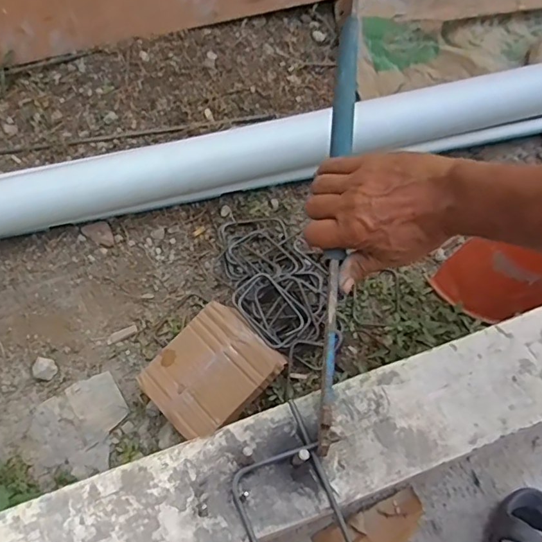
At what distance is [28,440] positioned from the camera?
711 millimetres

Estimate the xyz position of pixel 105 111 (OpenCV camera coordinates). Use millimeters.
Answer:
(-322, -307, 993)

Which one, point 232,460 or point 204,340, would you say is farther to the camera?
point 204,340

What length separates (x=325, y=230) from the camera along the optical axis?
478mm

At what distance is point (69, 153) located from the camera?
3.120 feet

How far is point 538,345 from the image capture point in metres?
0.513

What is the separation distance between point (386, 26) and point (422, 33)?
0.267 ft

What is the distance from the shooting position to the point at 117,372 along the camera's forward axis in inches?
30.43

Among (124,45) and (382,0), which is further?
(382,0)

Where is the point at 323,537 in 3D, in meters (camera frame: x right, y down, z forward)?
(0.079, 0.401, 0.749)

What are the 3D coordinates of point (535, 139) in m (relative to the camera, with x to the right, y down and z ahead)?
(0.486, -0.240, 1.041)

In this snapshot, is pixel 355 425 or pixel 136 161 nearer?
pixel 355 425

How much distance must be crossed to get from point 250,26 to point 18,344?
0.803 meters

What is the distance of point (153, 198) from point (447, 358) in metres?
0.583

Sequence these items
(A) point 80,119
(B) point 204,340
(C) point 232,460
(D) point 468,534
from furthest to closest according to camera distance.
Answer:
(A) point 80,119 > (D) point 468,534 > (B) point 204,340 > (C) point 232,460

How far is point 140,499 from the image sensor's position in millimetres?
406

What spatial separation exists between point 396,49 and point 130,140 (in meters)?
0.562

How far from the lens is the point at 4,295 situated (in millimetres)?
810

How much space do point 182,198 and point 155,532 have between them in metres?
0.617

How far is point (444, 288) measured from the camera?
891 millimetres

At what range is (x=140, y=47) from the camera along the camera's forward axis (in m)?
1.048

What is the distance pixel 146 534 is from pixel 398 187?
1.190 ft

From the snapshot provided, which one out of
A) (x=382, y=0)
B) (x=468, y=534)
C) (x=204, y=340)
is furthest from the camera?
(x=382, y=0)
